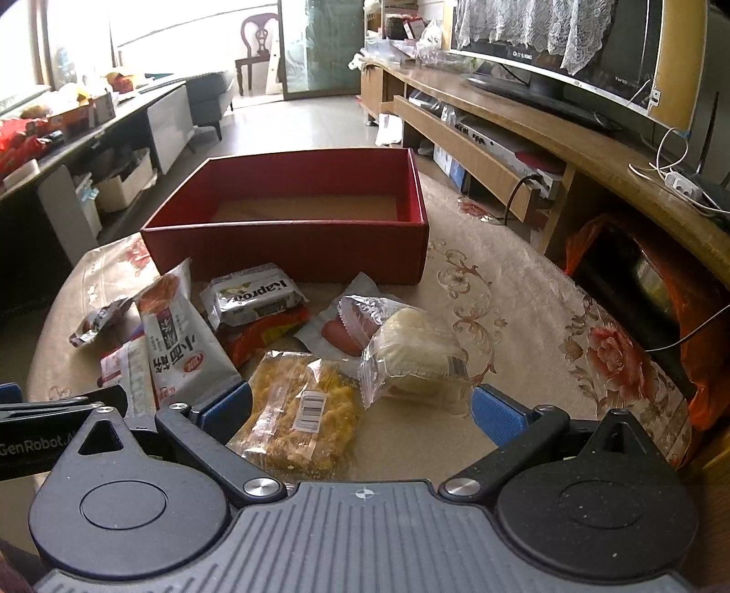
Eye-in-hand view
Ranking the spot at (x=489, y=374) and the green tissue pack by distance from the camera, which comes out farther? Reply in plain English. There isn't a green tissue pack in this view.
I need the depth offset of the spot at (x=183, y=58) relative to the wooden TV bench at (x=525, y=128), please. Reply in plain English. The depth offset of the spot at (x=183, y=58) relative to the wooden TV bench at (x=525, y=128) is 201.9 centimeters.
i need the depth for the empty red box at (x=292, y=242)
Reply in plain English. The camera's distance to the empty red box at (x=292, y=242) comes out to 28.2 centimeters.
